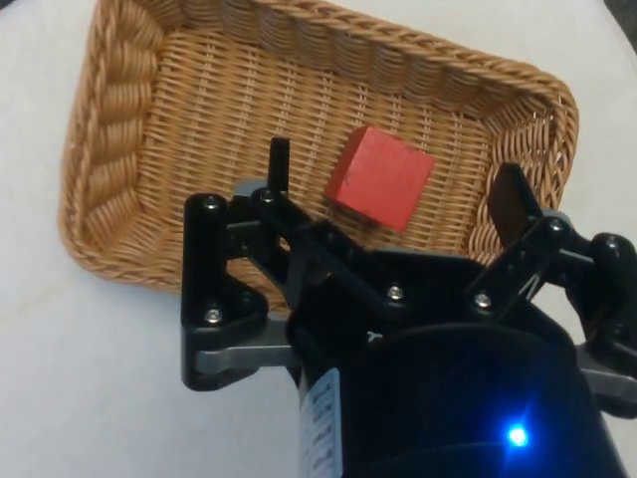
- the block how wide
In centimeters, please. Reply in plain English.
- It measures about 5.8 cm.
- What is the true 3D distance from the basket at <191, 84> to the block at <379, 178>? In centimeters, please. Reply in plain English.
- 14.1 cm or so.
